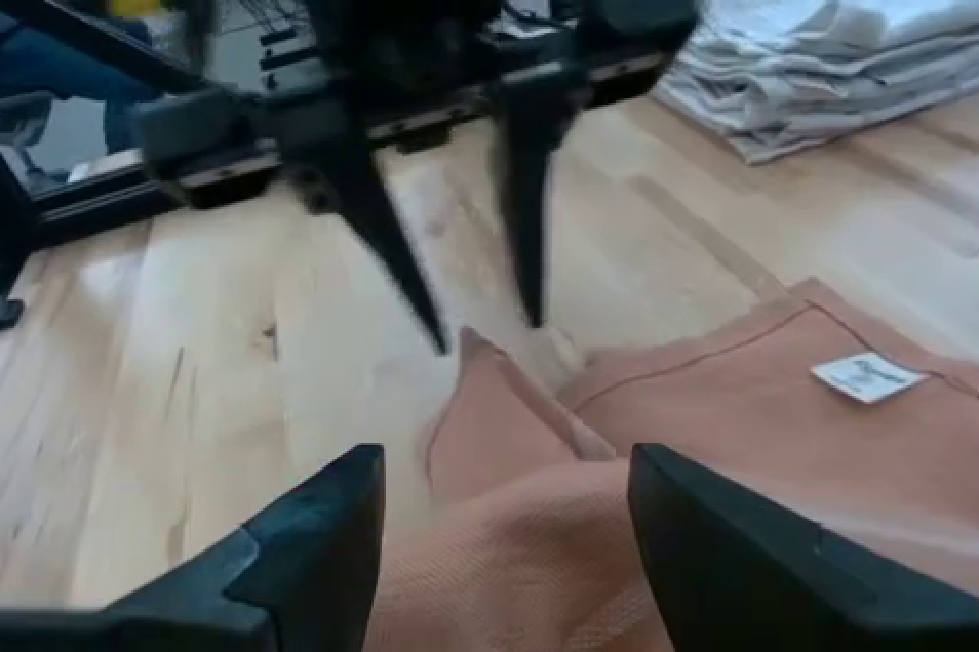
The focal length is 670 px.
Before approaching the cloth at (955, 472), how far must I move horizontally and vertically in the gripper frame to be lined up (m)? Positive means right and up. 0.151, -0.050
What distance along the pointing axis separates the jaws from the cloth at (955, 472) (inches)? 3.6
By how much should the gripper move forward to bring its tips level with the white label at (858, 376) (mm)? 137
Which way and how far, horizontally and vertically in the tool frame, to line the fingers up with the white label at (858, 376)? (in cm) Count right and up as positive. 14.2, -3.4
